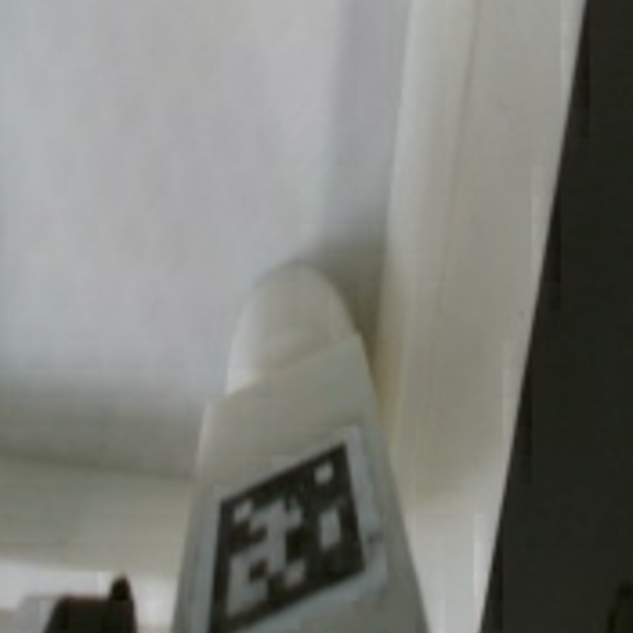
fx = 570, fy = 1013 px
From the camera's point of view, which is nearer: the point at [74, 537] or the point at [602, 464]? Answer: The point at [74, 537].
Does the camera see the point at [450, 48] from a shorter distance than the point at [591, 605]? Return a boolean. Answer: true
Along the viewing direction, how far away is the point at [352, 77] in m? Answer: Depth: 0.131 metres.
